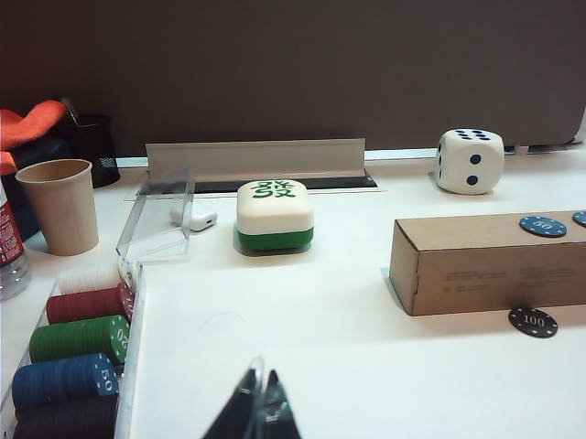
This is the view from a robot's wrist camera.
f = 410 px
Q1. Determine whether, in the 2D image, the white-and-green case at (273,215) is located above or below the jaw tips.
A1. above

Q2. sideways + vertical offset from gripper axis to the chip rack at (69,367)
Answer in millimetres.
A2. 141 mm left, 133 mm down

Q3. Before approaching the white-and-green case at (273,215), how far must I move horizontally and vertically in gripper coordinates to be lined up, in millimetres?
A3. 24 mm left, 135 mm down

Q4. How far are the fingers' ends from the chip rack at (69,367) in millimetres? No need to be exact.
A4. 230 mm

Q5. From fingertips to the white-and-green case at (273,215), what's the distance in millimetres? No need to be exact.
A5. 361 mm

